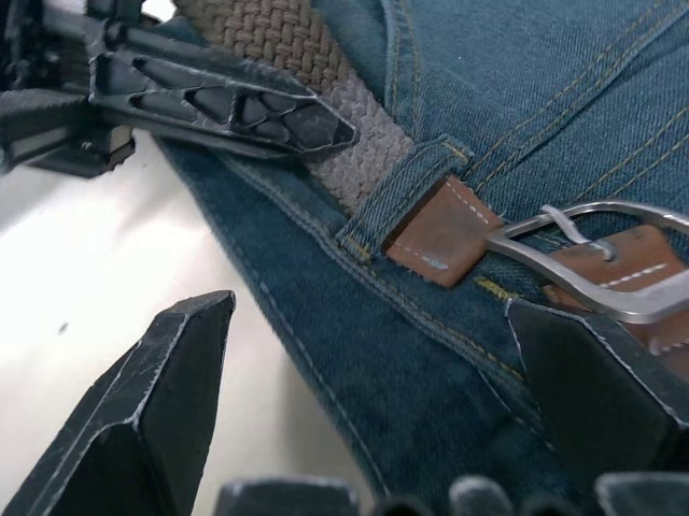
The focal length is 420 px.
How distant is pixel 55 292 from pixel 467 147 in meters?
0.172

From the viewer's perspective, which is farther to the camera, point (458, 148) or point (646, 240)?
point (458, 148)

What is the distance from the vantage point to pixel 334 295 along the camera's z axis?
4.90 inches

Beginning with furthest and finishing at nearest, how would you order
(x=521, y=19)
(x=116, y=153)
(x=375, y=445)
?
(x=521, y=19), (x=116, y=153), (x=375, y=445)

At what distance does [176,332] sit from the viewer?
7.4cm

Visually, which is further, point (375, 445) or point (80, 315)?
point (80, 315)

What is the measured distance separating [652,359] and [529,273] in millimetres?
49

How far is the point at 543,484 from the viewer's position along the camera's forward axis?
0.304 feet

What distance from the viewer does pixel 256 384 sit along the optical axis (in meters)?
0.132

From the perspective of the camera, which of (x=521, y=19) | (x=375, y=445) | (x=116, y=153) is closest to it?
(x=375, y=445)

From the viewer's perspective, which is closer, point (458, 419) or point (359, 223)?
point (458, 419)

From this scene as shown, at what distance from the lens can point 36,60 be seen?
0.364 ft

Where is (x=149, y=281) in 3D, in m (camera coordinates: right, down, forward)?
(-0.077, 0.010, 0.164)

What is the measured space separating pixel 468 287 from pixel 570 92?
0.078 metres

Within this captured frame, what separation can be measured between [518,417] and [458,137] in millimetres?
88

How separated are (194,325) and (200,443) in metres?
0.022

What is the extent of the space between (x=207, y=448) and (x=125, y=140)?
3.84 inches

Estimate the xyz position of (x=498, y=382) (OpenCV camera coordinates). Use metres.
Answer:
(0.037, 0.031, 0.102)

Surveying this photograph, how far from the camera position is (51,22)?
0.362 ft

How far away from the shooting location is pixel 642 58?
0.462ft

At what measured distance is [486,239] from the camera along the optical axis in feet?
0.395

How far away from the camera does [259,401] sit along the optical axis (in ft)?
0.425

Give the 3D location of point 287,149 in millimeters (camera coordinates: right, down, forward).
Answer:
(-18, -33, 131)
